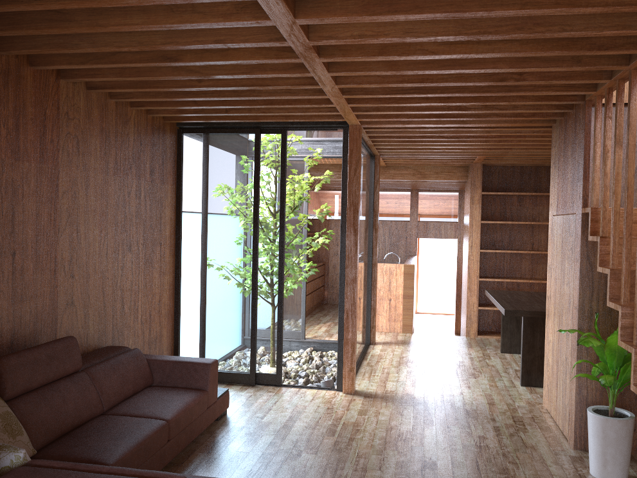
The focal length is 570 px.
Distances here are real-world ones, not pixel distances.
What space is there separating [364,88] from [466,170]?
179 inches

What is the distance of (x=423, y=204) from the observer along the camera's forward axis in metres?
10.1

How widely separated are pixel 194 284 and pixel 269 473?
7.37 feet

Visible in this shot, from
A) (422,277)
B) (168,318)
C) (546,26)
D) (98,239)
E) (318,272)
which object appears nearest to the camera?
(546,26)

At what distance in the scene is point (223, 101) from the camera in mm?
4183

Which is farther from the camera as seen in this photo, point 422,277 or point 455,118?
point 422,277

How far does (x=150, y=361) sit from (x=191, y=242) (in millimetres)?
1409

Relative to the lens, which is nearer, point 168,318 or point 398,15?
point 398,15

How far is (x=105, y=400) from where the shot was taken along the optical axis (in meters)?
3.39

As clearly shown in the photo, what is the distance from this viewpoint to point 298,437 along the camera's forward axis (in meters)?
3.86

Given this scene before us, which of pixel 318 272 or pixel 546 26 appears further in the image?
pixel 318 272

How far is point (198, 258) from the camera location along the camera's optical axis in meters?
5.14

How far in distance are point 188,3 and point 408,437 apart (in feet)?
9.91

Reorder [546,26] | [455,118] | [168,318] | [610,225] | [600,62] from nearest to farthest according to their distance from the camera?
1. [546,26]
2. [600,62]
3. [610,225]
4. [455,118]
5. [168,318]

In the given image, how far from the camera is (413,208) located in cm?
1010

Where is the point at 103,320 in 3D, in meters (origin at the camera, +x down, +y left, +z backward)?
(0.57, 1.52, -4.03)

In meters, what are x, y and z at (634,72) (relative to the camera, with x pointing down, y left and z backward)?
(-0.87, -1.65, -2.96)

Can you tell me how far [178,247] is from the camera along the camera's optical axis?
5.16m

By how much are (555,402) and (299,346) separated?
3.48 m

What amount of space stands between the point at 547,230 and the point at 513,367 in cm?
253

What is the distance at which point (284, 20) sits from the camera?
7.80 ft

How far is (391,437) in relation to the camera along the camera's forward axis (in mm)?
3904

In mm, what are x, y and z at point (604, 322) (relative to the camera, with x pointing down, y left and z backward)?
(545, -1866, -3696)
